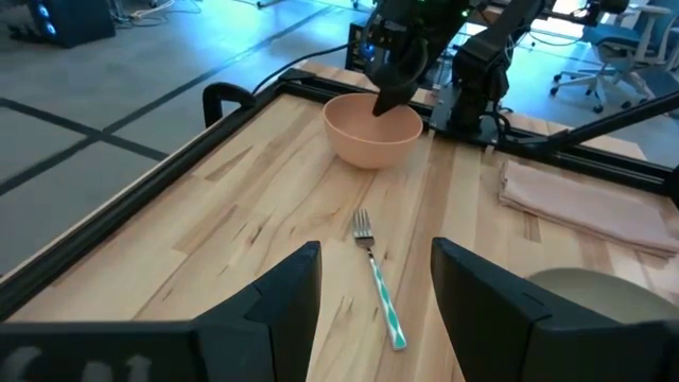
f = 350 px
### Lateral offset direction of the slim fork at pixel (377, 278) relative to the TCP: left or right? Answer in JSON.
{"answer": "right"}

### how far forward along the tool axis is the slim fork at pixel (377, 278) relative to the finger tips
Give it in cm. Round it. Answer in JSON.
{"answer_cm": 23}

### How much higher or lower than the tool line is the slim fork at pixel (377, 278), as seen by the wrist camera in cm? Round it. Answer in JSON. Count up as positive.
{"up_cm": -16}

